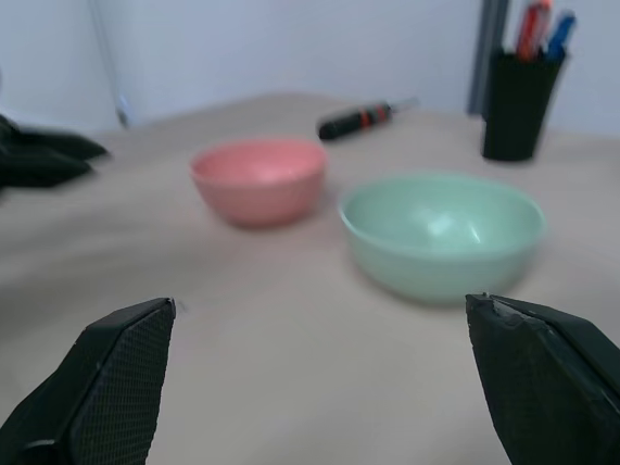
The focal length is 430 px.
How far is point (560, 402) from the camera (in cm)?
6.5
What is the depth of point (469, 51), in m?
0.79
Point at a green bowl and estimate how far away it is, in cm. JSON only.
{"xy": [437, 236], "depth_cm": 33.1}
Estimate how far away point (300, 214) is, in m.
0.39
